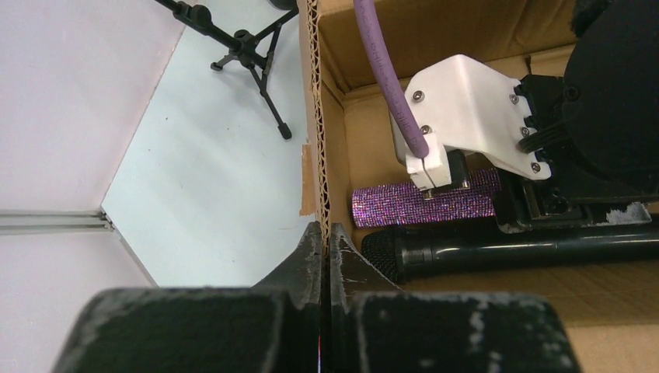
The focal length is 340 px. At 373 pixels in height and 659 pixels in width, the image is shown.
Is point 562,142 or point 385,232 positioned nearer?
point 562,142

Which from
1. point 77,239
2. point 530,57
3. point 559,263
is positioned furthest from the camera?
point 77,239

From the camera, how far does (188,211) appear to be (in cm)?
54.2

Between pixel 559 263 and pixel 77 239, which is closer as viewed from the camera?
pixel 559 263

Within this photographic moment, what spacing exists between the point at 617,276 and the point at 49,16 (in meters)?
0.707

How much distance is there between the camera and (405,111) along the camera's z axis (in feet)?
0.432

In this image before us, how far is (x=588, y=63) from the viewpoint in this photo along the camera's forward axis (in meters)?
0.092

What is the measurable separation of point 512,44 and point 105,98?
24.45 inches

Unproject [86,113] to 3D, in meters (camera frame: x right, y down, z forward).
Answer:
(-0.421, -0.126, 0.568)

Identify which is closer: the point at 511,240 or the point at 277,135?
the point at 511,240

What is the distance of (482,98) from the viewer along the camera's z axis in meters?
0.157

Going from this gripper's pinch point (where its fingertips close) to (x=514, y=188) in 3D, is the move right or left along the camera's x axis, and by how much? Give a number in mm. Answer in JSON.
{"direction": "right", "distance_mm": 99}

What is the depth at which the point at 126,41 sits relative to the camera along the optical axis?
0.549 m

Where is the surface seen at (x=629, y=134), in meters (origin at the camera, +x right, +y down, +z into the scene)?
(0.078, -0.014, 0.086)

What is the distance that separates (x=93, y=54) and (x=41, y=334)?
42.0 cm

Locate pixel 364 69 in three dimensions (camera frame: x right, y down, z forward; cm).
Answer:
(2.8, -10.4, 29.6)

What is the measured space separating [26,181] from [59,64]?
0.212 m

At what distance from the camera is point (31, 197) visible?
1.900 ft

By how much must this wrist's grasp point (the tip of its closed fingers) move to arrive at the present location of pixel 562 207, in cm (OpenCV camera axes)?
(11.8, -0.9, 1.8)

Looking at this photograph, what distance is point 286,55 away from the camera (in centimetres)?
47.4

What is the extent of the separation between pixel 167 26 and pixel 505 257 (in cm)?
63.1

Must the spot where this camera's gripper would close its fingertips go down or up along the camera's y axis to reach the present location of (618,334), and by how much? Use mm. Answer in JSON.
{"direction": "down", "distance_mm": 54}

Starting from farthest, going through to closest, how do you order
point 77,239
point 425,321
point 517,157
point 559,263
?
point 77,239 > point 559,263 > point 517,157 > point 425,321

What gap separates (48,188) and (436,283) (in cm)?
67.7

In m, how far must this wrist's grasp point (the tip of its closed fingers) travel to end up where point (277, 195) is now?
0.320

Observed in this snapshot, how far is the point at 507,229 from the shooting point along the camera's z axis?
0.612 feet

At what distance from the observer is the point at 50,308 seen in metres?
0.494
